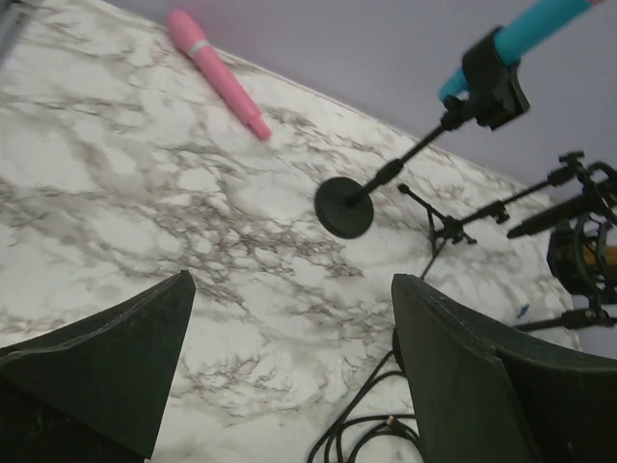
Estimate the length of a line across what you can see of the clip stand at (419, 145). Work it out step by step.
True span: about 33.7 cm
Edge pixels: (324, 226), (518, 63)
Apparent span = sqrt((518 - 324)^2 + (226 - 63)^2) = 253 px
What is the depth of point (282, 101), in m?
0.660
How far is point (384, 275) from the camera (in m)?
0.629
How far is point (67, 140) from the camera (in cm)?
47.7
